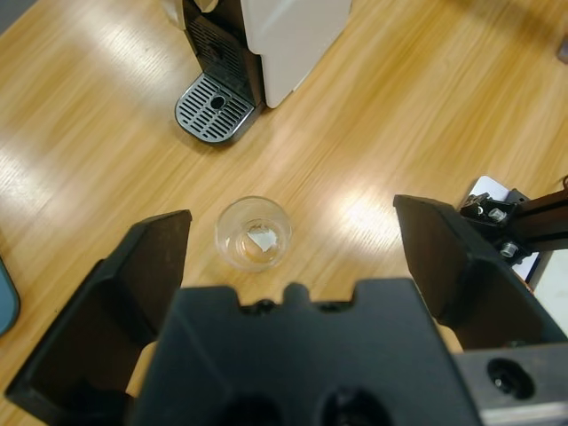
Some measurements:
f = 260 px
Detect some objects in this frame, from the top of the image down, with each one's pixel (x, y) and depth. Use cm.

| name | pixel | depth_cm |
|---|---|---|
| white coffee machine | [251, 54] | 25.3 |
| clear plastic cup | [253, 233] | 32.3 |
| blue object | [9, 297] | 30.0 |

